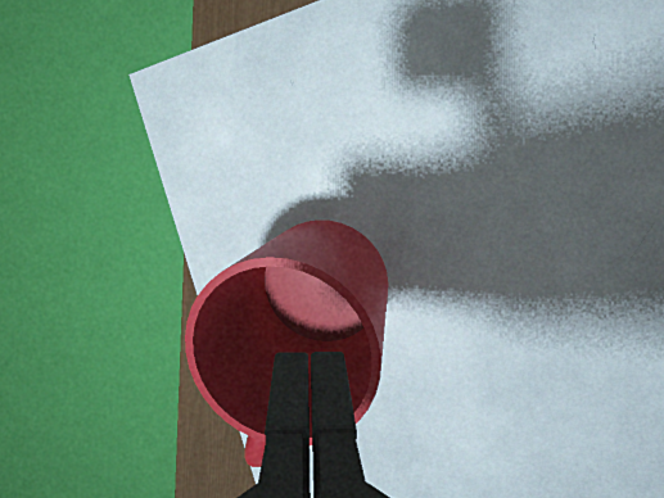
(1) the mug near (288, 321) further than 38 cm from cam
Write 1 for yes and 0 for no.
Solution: 0
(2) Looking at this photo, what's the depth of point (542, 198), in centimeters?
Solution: 19.3 cm
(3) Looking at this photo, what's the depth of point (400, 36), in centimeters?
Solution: 18.7 cm
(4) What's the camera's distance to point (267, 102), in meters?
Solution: 0.203 m
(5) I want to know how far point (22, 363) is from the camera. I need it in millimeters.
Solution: 1064 mm
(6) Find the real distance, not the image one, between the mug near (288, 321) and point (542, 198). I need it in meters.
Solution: 0.140 m
